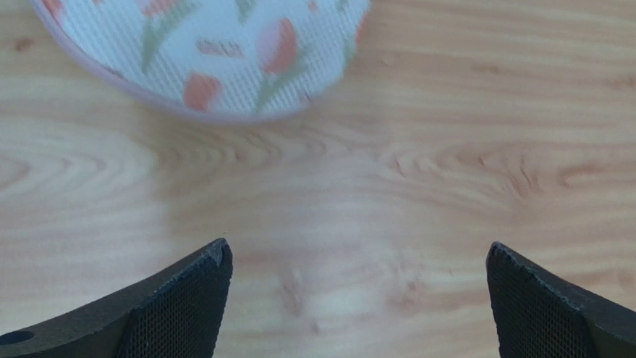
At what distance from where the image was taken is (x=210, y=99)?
25.1cm

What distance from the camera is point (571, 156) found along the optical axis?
0.378 meters

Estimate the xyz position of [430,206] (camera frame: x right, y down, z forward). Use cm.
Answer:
(8.5, 2.1, 34.4)

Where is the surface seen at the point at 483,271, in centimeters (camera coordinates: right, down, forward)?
(13.3, 7.4, 36.5)

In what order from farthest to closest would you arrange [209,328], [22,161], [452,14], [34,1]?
[452,14] > [22,161] > [34,1] > [209,328]

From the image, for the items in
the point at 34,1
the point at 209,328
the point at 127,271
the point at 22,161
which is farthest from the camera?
the point at 127,271

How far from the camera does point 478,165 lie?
1.156 feet

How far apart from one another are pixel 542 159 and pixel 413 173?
119 mm

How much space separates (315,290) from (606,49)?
0.312 m

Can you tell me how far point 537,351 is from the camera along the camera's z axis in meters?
0.101

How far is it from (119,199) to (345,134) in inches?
5.70

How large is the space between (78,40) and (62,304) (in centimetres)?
15.1

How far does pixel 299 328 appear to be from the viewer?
0.325m

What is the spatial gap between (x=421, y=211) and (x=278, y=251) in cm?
10.9

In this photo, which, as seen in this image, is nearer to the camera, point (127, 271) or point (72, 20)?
point (72, 20)

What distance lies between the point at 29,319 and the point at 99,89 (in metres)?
0.136

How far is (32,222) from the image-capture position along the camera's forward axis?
27.3 centimetres

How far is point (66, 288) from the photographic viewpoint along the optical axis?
281mm

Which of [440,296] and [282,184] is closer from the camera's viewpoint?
[282,184]

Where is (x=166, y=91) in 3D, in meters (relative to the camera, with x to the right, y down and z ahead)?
(-0.075, -0.044, 0.244)

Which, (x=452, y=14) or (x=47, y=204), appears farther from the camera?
(x=452, y=14)

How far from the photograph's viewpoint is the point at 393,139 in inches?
12.98

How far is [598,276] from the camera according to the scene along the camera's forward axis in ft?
1.319
